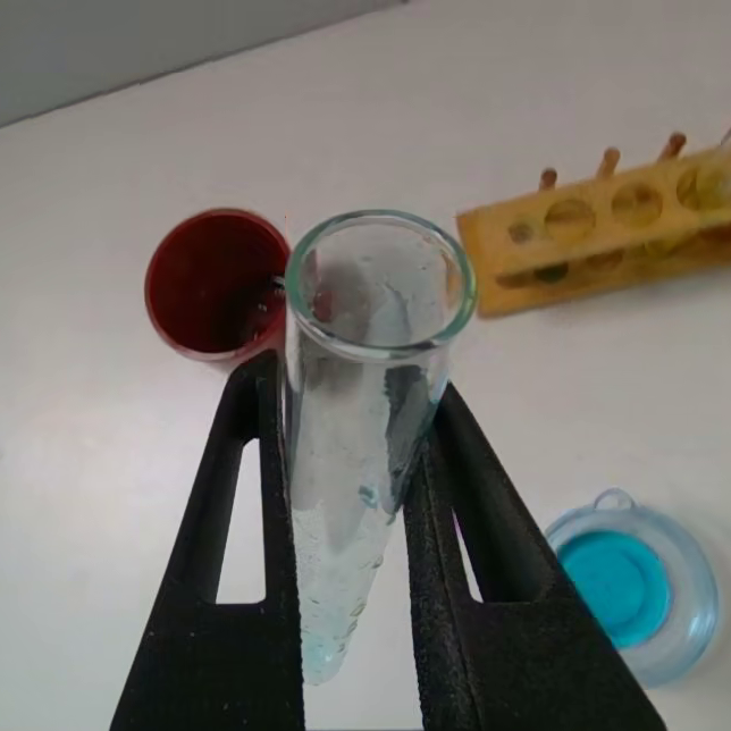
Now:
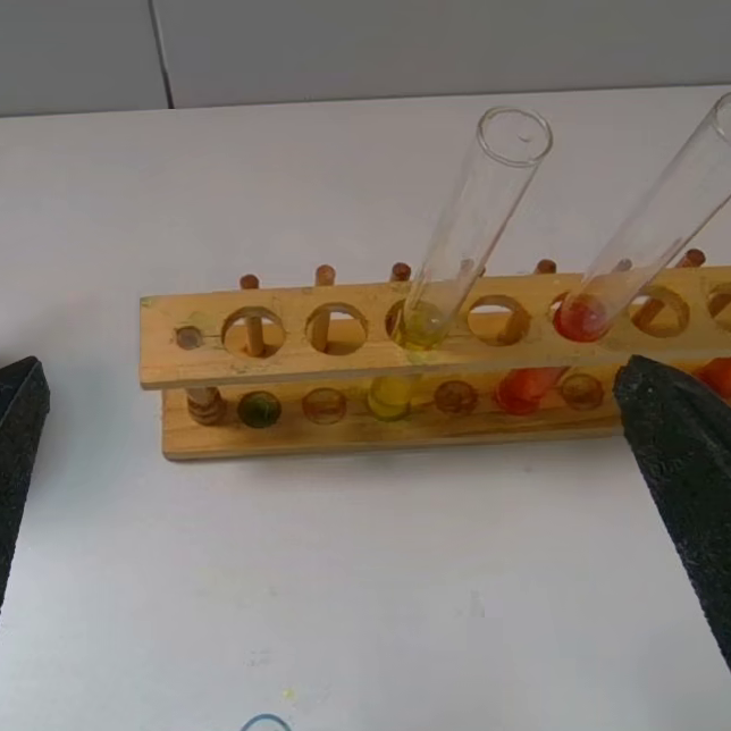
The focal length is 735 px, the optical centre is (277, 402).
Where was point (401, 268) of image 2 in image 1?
[677, 140]
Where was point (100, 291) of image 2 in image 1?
[389, 188]
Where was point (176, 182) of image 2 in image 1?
[429, 75]
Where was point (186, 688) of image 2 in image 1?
[531, 481]
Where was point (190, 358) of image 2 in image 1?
[524, 249]
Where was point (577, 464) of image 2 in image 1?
out of view
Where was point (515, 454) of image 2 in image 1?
out of view
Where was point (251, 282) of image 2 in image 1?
[550, 176]
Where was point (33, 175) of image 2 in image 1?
[304, 95]
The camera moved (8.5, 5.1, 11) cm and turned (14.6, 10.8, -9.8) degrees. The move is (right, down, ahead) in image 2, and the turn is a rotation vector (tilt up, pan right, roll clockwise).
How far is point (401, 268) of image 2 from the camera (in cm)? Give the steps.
Match in image 1: (677, 140)
Lens distortion: small
With the camera's turn undone = (677, 140) rotated by (-14.6, -10.8, 9.8) degrees = (518, 400)
Shift in y = 400 - 268 = 132 px
Pixels from centre = 400 - 402 = -2 px
Depth = (focal length * move down - pixels from centre * move ahead) / shift = (735 * 5.1 - (-2) * 11) / 132 = (3748.5 - (-22)) / 132 = 3770.5 / 132 = 28.6 cm
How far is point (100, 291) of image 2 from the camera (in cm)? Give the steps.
Match in image 1: (389, 188)
Lens distortion: small
With the camera's turn undone = (389, 188) rotated by (-14.6, -10.8, 9.8) degrees = (265, 391)
Shift in x = 265 - 100 = 165 px
Pixels from centre = 265 - 277 = -12 px
Depth = (focal length * move right - pixels from centre * move ahead) / shift = (735 * 8.5 - (-12) * 11) / 165 = (6247.5 - (-132)) / 165 = 6379.5 / 165 = 38.7 cm
